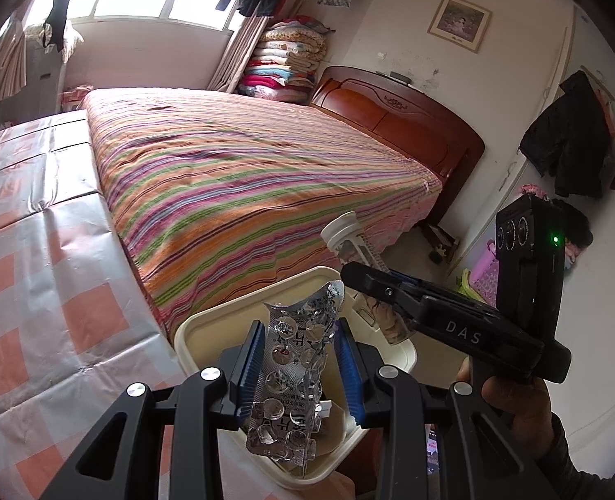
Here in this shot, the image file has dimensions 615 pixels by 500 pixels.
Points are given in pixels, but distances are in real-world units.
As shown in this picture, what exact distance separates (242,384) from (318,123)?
5.364ft

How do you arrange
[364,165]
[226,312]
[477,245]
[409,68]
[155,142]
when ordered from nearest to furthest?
[226,312]
[155,142]
[364,165]
[477,245]
[409,68]

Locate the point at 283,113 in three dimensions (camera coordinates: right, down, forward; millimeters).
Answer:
(-132, -802, 1324)

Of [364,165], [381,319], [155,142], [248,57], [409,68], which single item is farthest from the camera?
[248,57]

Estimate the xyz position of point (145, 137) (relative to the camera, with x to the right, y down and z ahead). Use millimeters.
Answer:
(-357, -257, 437)

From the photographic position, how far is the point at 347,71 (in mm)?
2035

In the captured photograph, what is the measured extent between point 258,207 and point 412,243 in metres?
1.612

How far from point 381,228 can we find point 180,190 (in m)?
0.763

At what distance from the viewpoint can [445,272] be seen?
60.62 inches

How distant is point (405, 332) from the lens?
6.46 inches

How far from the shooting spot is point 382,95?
1.909m

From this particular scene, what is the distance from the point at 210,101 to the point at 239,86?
180.1 centimetres

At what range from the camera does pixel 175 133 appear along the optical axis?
1.664 ft

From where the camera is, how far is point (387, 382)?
6.9cm

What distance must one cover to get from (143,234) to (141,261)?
0.039 m

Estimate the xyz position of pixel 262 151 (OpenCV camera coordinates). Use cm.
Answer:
(-10.7, -23.6, 56.7)

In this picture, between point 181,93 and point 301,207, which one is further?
point 181,93

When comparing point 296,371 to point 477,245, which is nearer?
point 296,371

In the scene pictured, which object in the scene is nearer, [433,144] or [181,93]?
[181,93]

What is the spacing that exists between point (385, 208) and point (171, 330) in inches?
29.78

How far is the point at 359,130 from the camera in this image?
202.5cm

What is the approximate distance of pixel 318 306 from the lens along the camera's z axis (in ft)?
0.363

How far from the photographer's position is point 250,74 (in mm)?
2219
